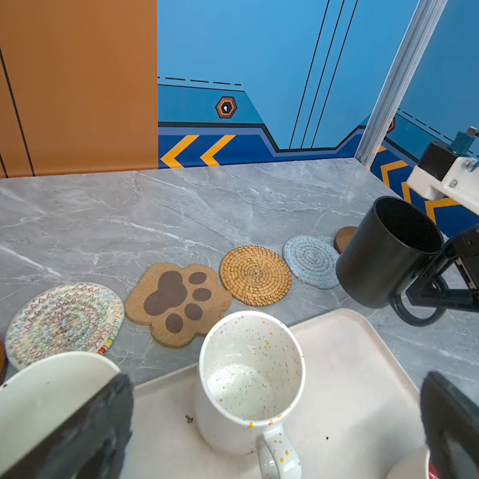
the black mug at (x=395, y=243) left/right of gripper: Right.
range to the black mug at (x=395, y=243): 0.281 metres.
end effector approach offset of the brown disc coaster at (x=254, y=271): 0.305 metres.
the paw-shaped coaster at (x=178, y=300) range from camera: 0.376 metres.
the speckled white mug at (x=251, y=368) fingertip range: 0.257 metres.
